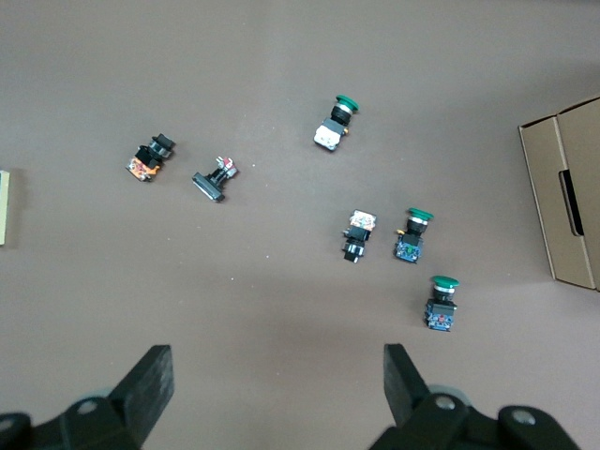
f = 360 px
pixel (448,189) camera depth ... 21.8 inches
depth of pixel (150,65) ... 22.6 inches
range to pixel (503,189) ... 21.6 inches
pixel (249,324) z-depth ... 22.9 inches
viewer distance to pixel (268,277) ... 22.7 inches
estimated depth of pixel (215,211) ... 22.7 inches
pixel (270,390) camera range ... 23.1 inches
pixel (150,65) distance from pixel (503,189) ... 23.0 inches
